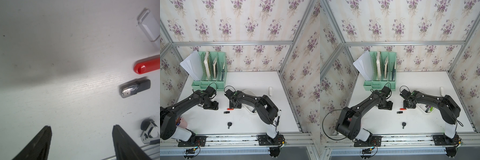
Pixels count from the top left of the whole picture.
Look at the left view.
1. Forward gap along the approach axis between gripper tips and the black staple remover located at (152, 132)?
5.8 cm
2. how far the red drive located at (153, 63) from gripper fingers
14.2 cm
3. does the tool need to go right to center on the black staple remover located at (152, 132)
yes
